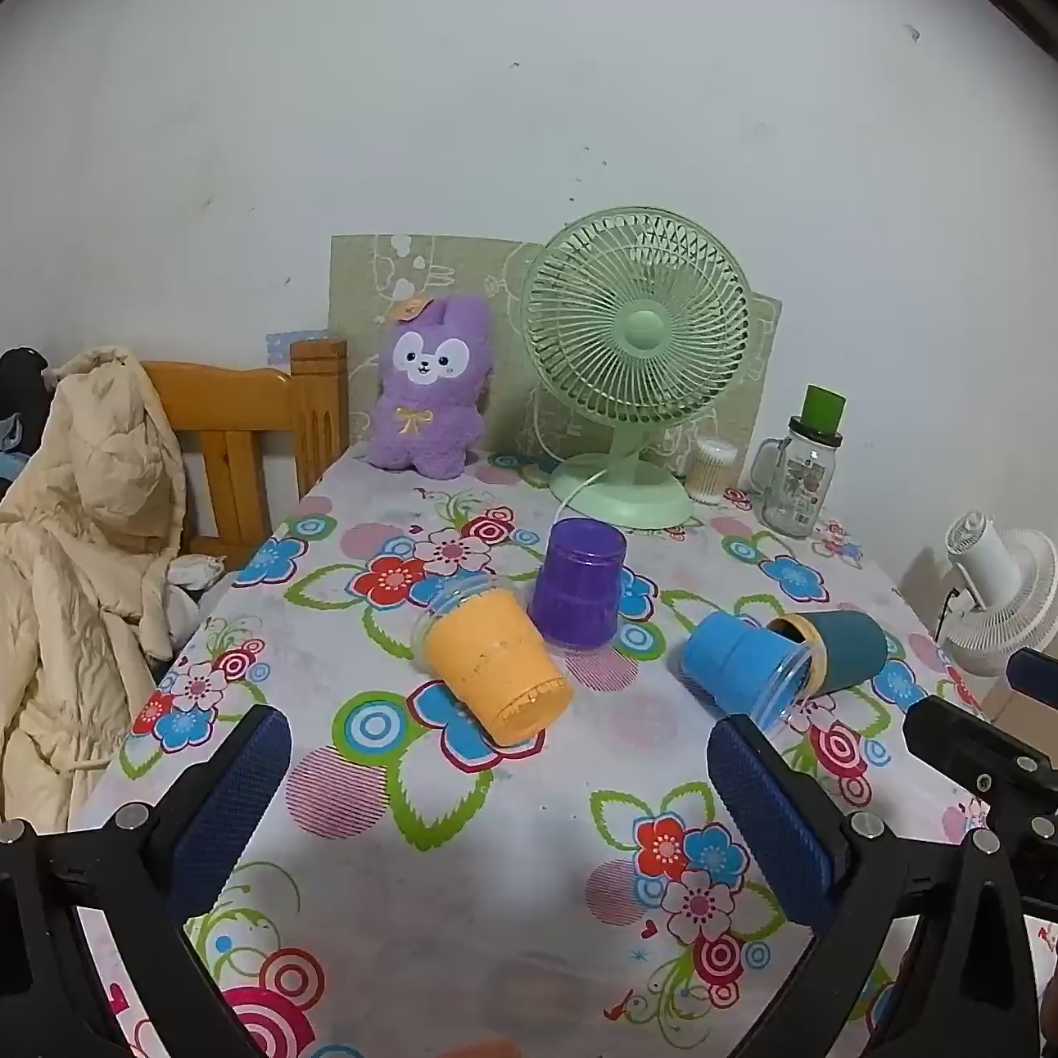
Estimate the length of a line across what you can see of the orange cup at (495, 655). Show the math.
Actual size: about 6.0 cm
Edge pixels: (454, 694), (532, 622)
Apparent size = sqrt((532 - 454)^2 + (694 - 622)^2) = 106 px
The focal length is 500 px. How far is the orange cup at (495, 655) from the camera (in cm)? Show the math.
Depth = focal length * actual size / apparent size = 500 * 6.0 / 106 = 28.3 cm
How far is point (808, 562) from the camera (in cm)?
51.5
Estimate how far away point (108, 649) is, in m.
0.38
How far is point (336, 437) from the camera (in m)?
0.63
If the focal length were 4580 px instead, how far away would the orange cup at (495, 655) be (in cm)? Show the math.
Depth = focal length * actual size / apparent size = 4580 * 6.0 / 106 = 259.2 cm
